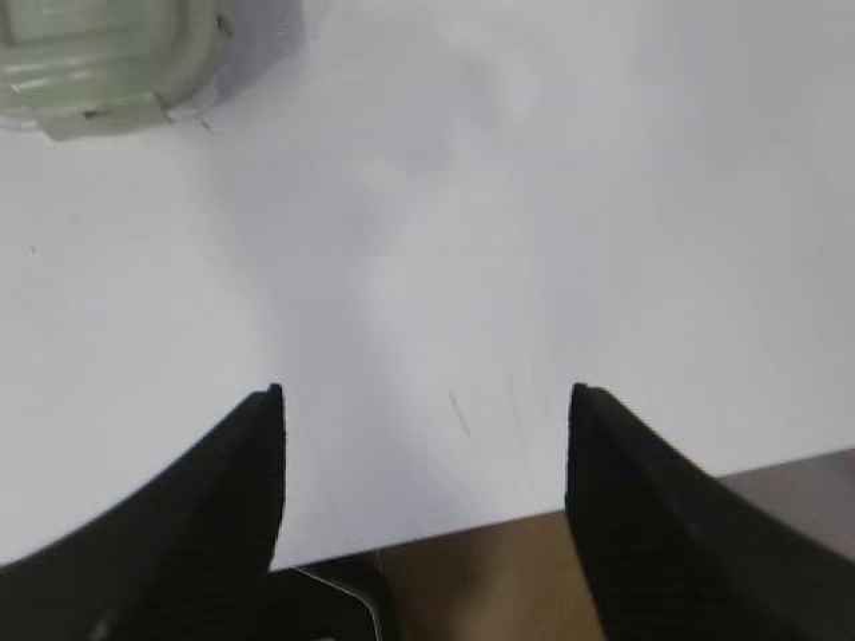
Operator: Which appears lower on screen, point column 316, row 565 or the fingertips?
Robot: point column 316, row 565
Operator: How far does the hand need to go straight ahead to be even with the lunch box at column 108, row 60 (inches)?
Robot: 6.6 in
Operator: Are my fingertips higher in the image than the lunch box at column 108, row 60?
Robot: no
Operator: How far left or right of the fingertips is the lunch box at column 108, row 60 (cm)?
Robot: left 11.6 cm
